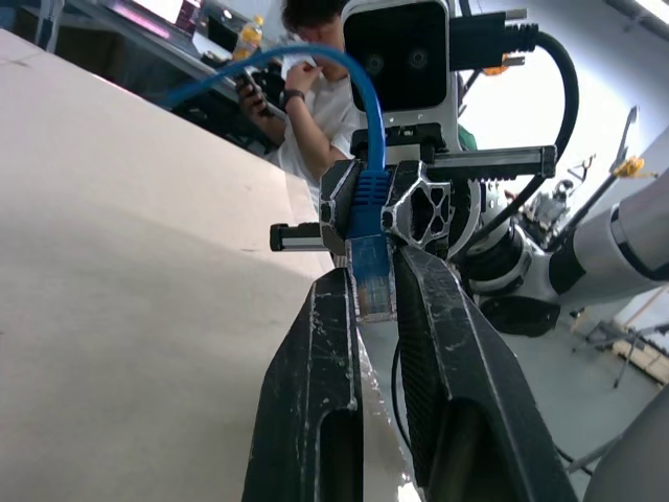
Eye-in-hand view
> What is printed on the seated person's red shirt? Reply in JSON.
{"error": "The person's shirt is white, not red."}
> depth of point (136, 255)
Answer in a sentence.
Seen from the camera, point (136, 255) lies at a depth of 29.9 centimetres.
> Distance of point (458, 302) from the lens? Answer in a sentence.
The distance between the camera and point (458, 302) comes out to 7.1 centimetres.
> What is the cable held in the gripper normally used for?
It is an Ethernet cable, normally used to connect devices to a wired network.
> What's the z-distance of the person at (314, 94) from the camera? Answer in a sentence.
From the lens, the person at (314, 94) is about 109.3 centimetres away.
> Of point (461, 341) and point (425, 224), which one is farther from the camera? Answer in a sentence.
Of point (425, 224) and point (461, 341), the more distant from the viewpoint is point (425, 224).
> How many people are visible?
One person is visible.
